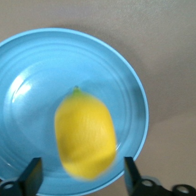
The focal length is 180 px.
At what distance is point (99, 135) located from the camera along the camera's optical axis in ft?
0.60

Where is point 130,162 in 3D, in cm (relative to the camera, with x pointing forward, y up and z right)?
(14.2, -5.1, 2.6)

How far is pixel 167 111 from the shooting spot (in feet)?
0.77

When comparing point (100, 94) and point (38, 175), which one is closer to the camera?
point (38, 175)

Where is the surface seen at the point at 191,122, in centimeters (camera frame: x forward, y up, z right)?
(24.2, -3.4, 12.5)

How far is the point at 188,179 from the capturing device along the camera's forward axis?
27.0cm

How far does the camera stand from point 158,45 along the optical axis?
21.0cm

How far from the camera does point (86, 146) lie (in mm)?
180

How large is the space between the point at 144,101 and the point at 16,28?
0.16m

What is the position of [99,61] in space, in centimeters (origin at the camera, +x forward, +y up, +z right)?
(20.1, 4.1, 0.2)

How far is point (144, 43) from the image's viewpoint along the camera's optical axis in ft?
0.68

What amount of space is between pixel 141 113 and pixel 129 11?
115 millimetres

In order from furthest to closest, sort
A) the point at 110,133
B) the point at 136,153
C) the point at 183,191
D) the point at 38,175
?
the point at 136,153 → the point at 110,133 → the point at 38,175 → the point at 183,191

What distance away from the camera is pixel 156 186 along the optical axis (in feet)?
0.36

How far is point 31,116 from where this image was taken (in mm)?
222

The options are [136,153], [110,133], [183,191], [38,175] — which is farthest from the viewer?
[136,153]

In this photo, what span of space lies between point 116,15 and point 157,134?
0.531 feet

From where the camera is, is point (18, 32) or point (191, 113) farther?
point (191, 113)

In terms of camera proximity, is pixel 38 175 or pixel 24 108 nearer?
pixel 38 175

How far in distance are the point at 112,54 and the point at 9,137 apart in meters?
0.16

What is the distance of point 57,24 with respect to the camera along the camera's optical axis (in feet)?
0.65

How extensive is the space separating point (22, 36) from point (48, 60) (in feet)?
0.12

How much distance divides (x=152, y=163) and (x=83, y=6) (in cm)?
22.7
